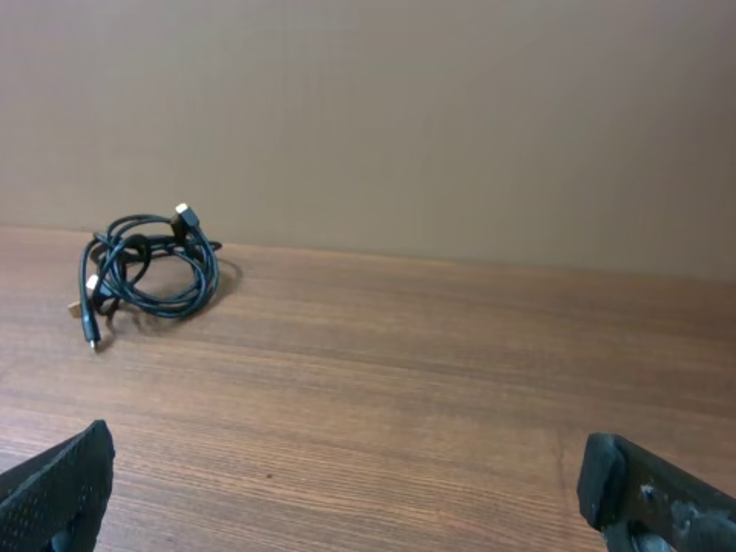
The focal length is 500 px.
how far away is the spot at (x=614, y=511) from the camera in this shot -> Maybe 8.8 cm.
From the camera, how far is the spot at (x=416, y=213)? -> The spot at (x=416, y=213) sits about 61.8 cm away.
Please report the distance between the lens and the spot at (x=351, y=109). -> That's 57.6 cm.
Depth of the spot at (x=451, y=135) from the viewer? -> The depth is 57.1 cm.
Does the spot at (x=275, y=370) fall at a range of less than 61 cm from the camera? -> yes
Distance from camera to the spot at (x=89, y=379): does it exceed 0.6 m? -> no
